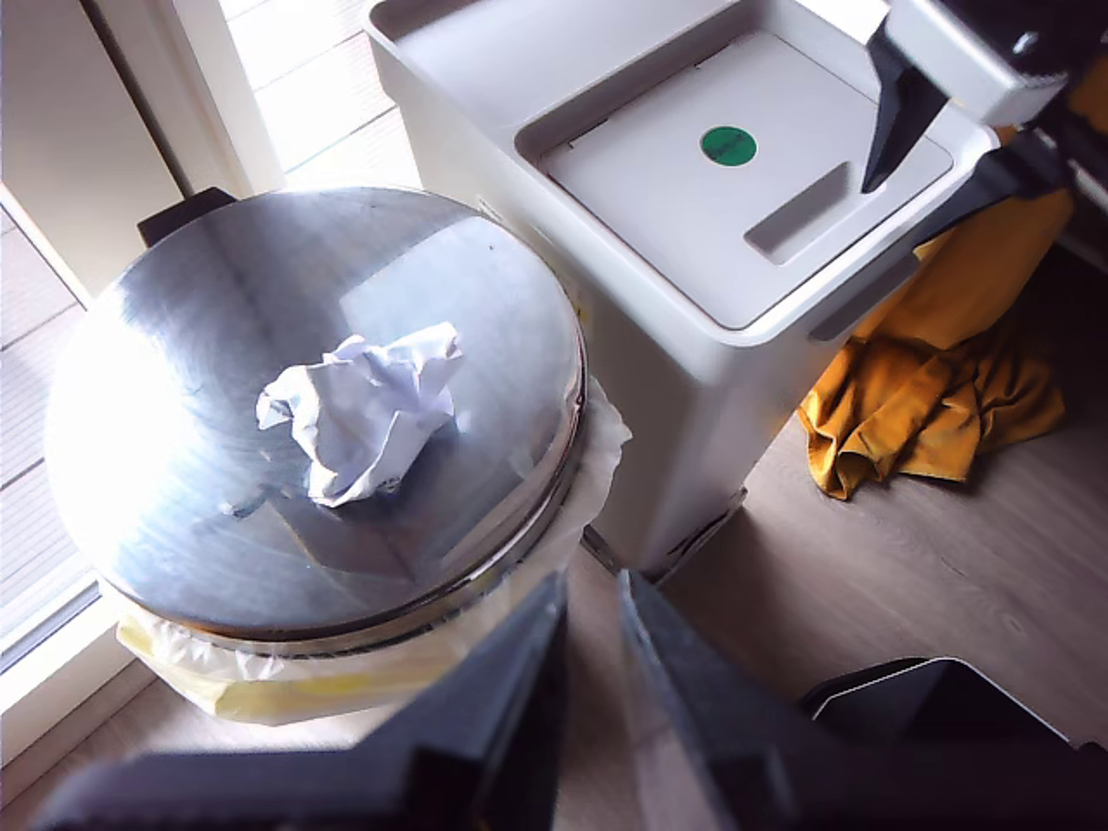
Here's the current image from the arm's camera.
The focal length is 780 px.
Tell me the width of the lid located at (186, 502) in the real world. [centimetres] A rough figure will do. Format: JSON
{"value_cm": 28}
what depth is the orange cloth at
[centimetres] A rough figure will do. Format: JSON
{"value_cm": 119}
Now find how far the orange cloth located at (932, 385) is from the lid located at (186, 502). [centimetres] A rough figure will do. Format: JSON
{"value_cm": 109}
